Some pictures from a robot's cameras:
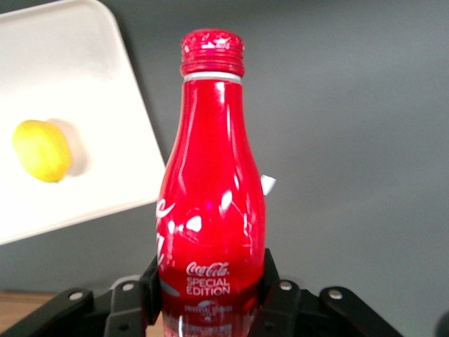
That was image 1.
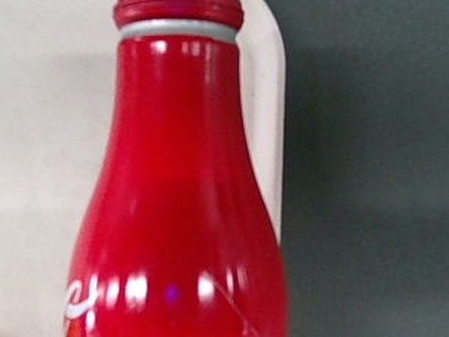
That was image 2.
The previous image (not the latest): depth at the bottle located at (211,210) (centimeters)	10.2
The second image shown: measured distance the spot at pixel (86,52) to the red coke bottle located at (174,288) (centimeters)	12.1
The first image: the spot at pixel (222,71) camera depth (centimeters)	10.8
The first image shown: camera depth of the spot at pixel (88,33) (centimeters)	32.5
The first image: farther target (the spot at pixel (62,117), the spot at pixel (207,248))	spot at pixel (62,117)
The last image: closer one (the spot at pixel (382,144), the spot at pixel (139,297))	spot at pixel (139,297)
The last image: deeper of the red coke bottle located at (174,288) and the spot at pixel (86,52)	spot at pixel (86,52)
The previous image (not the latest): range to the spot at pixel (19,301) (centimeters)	40.3
